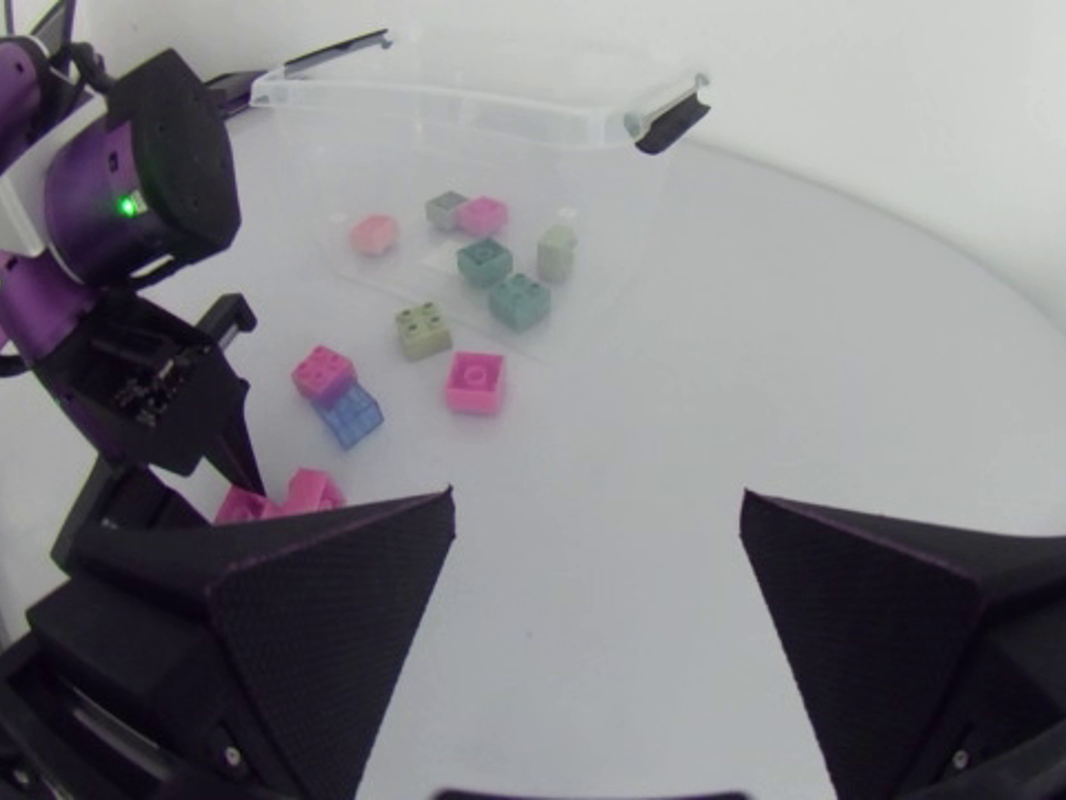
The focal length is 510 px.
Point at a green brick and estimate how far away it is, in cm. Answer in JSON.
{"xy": [425, 334], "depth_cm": 31.6}
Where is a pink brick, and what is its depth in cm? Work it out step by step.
Location: (478, 367)
Opposite edges: (447, 382), (503, 382)
Apparent size = 503 − 447 = 56 px
Physical size ≈ 3.4 cm
Distance from the camera = focal length × physical size / apparent size = 510 × 3.4 / 56 = 31.0 cm
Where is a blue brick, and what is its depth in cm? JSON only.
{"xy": [354, 414], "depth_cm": 26.4}
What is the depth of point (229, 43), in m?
0.78
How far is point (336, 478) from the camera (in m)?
0.26
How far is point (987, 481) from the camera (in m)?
0.29
